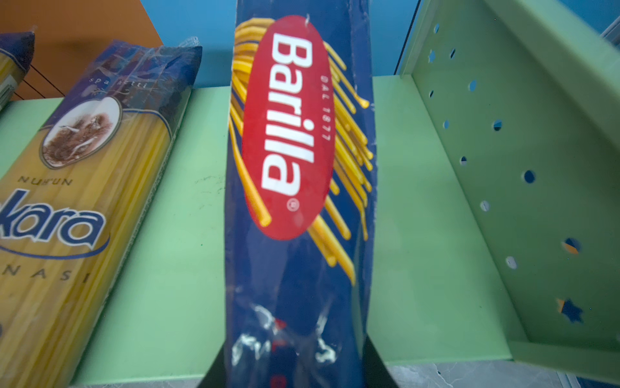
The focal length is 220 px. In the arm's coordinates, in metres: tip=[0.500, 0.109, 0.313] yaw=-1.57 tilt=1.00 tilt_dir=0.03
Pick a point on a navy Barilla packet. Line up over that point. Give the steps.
Navy Barilla packet: pixel (302, 168)
Where the gripper would land: (299, 312)
Error right in the image ≈ 0.004 m
Error up in the image ≈ 0.034 m
Image right, in the arm's axes = (cos(yaw), sin(yaw)) = (cos(-1.57), sin(-1.57)) = (0.001, -1.000)
Image up, in the arm's axes = (-sin(yaw), cos(yaw)) = (1.000, 0.001)
Move = error right * image right + error up * image up = 0.004 * (0.001, -1.000) + 0.034 * (1.000, 0.001) = (0.034, -0.004) m
Goal = tip + move = (0.500, 0.109) + (0.034, -0.004) = (0.534, 0.105) m
Length of the move = sqrt(0.034^2 + (-0.004)^2) = 0.034 m
Lined up to begin with (within 0.02 m)? 0.034 >= 0.02, so no
